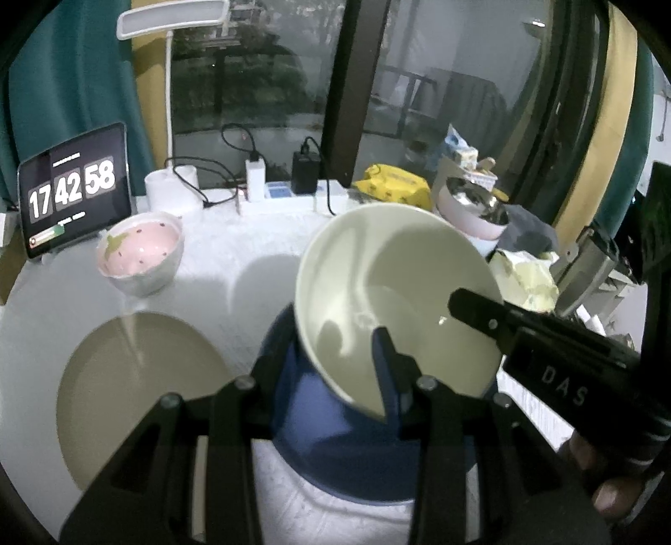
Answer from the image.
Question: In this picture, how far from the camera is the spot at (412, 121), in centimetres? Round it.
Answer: Approximately 58 centimetres

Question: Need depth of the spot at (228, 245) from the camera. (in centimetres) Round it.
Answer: Approximately 33 centimetres

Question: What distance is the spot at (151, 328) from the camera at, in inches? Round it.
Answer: Approximately 7 inches

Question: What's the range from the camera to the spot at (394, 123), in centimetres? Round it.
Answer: Approximately 57 centimetres

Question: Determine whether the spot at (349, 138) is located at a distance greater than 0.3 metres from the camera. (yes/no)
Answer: Yes

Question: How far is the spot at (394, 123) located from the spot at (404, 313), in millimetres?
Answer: Approximately 580 millimetres

